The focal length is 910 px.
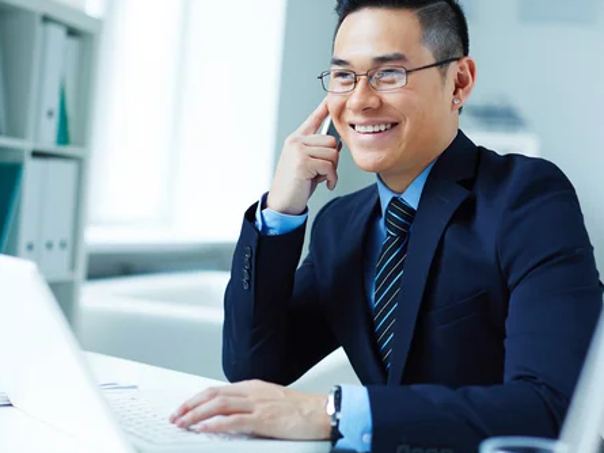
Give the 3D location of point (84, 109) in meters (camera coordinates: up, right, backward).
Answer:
(0.39, -0.71, -3.01)

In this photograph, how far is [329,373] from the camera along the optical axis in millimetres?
2803

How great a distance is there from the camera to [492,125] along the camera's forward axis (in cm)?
591

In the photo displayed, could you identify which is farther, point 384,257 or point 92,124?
point 92,124

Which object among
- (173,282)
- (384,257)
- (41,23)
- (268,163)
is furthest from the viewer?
(268,163)

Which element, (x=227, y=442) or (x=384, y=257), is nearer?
(x=227, y=442)

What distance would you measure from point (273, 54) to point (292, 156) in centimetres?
349

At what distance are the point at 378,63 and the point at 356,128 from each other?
0.13 m

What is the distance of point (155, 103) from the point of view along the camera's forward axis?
15.9 ft

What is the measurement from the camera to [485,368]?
1541mm

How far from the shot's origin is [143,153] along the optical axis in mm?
4805

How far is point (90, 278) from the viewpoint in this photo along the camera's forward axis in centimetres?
398

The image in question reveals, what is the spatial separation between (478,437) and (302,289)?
0.77 metres

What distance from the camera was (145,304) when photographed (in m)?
3.25

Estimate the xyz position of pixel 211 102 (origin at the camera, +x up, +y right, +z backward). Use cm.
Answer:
(70, -51, -512)

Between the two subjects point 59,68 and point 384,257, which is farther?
point 59,68

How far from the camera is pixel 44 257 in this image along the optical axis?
9.36 feet

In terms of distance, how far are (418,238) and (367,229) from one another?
0.17m

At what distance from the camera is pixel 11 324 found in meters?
1.04

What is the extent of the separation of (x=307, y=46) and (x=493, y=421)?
4522 mm

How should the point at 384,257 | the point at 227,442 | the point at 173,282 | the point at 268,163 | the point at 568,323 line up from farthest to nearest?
the point at 268,163 → the point at 173,282 → the point at 384,257 → the point at 568,323 → the point at 227,442

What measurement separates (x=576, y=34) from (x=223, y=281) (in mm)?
3004

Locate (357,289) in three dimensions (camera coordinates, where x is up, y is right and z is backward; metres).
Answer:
(-0.11, 0.10, -1.66)
